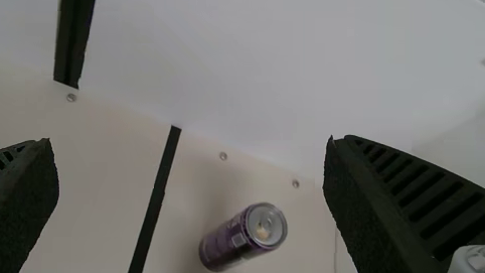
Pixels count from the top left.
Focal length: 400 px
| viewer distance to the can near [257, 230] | 44.8 cm |
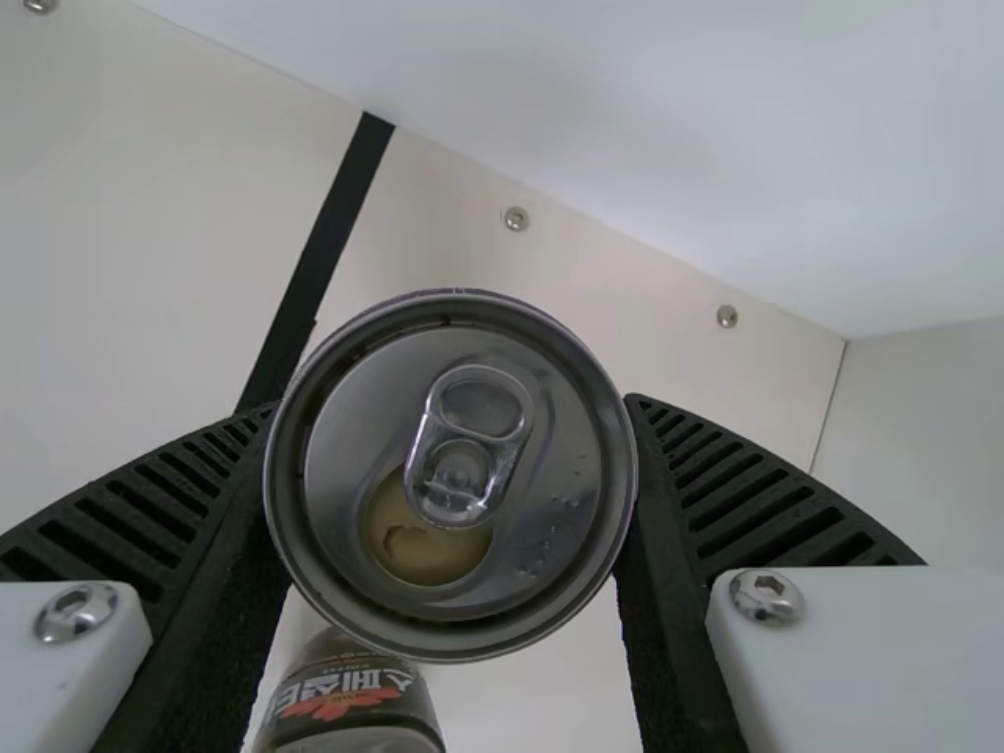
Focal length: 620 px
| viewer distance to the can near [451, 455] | 8.9 cm |
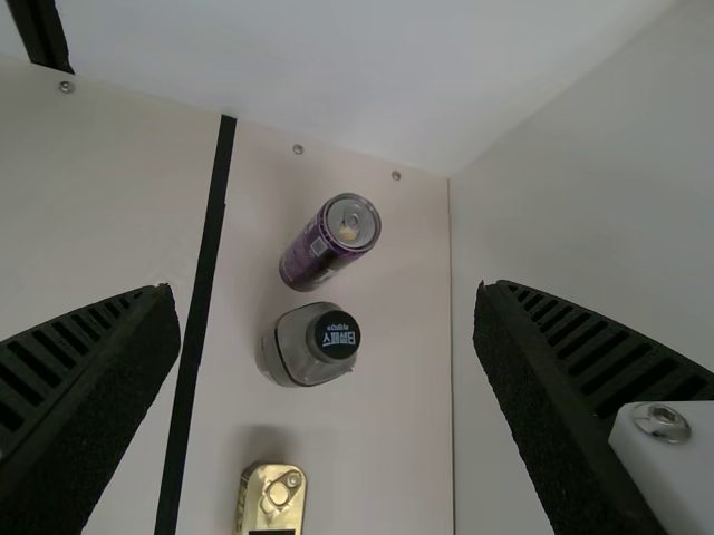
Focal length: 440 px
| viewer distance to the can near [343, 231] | 37.5 cm |
